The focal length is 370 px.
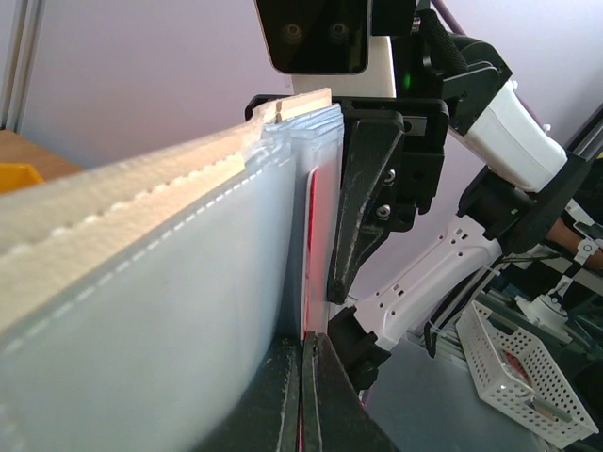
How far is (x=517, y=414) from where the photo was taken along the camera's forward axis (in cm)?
72.0

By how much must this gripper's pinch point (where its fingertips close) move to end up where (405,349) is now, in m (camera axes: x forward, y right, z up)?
(0.669, 0.222, -0.230)

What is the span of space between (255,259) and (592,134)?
77.4cm

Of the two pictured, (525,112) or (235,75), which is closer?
(525,112)

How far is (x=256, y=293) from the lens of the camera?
0.282ft

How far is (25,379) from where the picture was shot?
45 mm

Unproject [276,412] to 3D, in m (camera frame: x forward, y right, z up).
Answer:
(0.059, -0.004, -0.031)

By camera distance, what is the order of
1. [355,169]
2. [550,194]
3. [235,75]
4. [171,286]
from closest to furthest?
1. [171,286]
2. [355,169]
3. [550,194]
4. [235,75]

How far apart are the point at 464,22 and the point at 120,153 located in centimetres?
69.3

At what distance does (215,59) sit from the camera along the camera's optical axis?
678 millimetres

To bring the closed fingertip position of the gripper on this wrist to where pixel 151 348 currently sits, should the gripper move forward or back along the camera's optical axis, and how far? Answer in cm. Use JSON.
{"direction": "back", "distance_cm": 3.4}

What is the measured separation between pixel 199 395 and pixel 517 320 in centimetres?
136.2

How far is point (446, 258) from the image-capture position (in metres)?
0.45

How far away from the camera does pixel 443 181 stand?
0.72 metres

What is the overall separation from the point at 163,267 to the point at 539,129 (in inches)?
15.84

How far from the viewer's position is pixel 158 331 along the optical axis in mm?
62

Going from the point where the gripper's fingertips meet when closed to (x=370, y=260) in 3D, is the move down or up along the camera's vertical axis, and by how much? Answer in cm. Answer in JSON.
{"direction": "down", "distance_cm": 4.7}

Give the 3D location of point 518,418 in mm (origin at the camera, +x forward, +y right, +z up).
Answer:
(721, 435, -386)

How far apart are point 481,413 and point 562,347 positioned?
80.6 centimetres

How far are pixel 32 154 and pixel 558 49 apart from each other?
97.2cm

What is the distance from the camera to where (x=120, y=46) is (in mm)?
690

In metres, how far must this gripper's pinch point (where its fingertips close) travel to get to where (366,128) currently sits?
0.10

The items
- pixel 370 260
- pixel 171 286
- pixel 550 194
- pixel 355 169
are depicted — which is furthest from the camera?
pixel 370 260

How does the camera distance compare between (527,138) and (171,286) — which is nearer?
(171,286)

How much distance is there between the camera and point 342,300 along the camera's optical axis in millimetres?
136

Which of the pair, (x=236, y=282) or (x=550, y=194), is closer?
(x=236, y=282)

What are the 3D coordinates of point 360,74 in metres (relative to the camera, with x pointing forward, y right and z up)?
(0.171, 0.029, 0.069)
